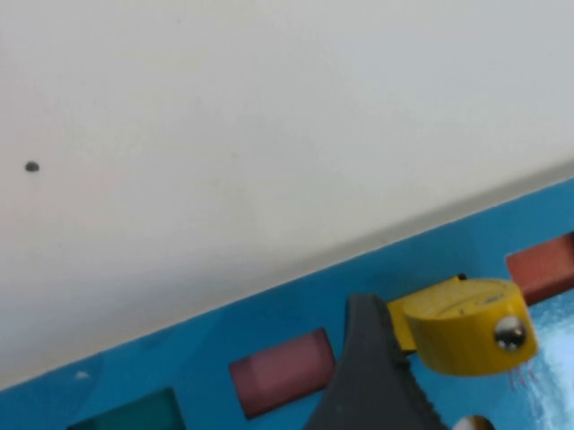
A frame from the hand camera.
What distance separates the surface at (166,330) from the surface at (228,172)?
Answer:
0.047 m
What distance separates the surface at (561,221) from the surface at (178,142)?
Answer:
0.108 m
What distance separates the surface at (291,183) from the surface at (230,56)?
Answer:
0.041 m
Under 0.08 m from the camera, the surface at (230,56)?
Answer:
no
What's the depth to the surface at (291,183)?
Answer:
0.158 m
Is distance camera to the surface at (228,172) smaller than 0.28 m?
Answer:
yes
camera to the surface at (561,221) distance pls
Answer:
0.149 m
Checking: how far is the surface at (211,213) from my camera right now?
Answer:
0.154 m
